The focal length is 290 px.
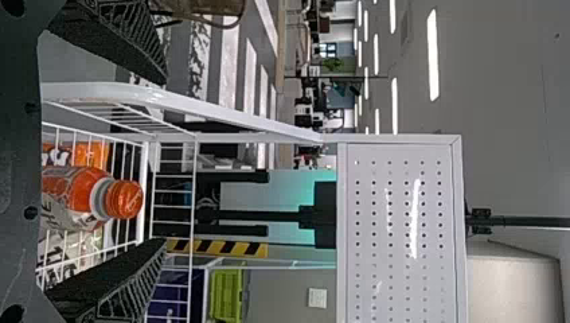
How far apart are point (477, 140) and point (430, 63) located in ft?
5.526

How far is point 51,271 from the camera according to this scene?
0.470 meters

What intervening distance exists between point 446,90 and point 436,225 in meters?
3.799

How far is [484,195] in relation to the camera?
8.876ft

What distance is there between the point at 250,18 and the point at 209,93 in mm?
2288

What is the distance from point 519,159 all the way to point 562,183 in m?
0.439

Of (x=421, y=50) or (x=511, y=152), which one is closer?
(x=511, y=152)

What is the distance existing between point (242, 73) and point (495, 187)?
3.355 metres

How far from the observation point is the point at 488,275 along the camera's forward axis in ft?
6.213

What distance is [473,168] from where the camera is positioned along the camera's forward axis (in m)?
2.921

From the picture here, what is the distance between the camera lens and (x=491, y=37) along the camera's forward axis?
2692 millimetres

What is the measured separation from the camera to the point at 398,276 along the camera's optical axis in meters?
0.444

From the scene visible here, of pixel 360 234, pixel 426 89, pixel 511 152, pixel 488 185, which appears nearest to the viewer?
pixel 360 234

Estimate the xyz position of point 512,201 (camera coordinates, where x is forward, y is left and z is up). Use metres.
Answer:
(2.305, -1.821, -0.327)

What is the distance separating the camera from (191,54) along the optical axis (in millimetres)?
2630

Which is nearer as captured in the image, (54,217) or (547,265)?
(54,217)

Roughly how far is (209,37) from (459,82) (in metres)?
2.824

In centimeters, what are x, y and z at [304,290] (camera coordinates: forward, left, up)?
(205.8, -13.7, -91.9)

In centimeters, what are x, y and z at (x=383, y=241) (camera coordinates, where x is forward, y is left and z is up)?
(45.1, -15.3, -12.6)

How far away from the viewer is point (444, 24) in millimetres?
3779

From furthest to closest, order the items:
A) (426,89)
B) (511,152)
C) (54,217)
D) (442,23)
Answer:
(426,89) → (442,23) → (511,152) → (54,217)

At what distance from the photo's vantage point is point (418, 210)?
449mm
